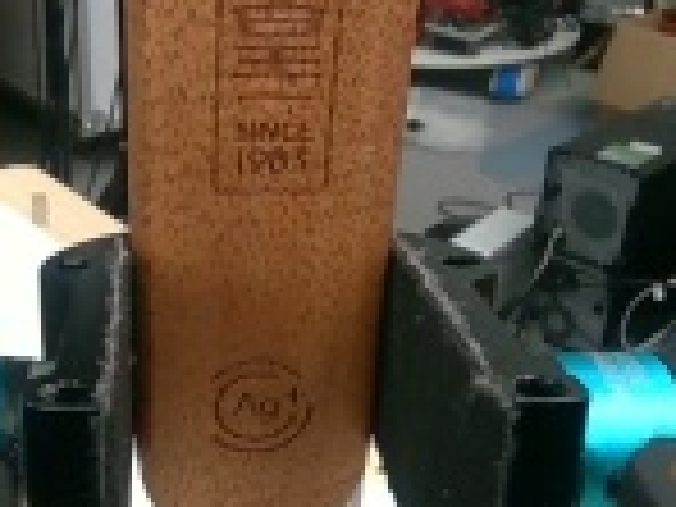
Operator: Is point column 513, row 500 in front of point column 427, row 162, as seen from the camera?
Robot: yes
Operator: Estimate depth: point column 477, row 166. Report lengths in meters. Leave out the unit.
Robot: 2.64
Operator: Which one is closer to the lens, point column 481, row 194 or point column 244, row 89, in this image?
Robot: point column 244, row 89
Operator: Can you tell how far point column 102, row 11 is from the camera? Report lengths in meters. Leave out the unit.
Robot: 1.73
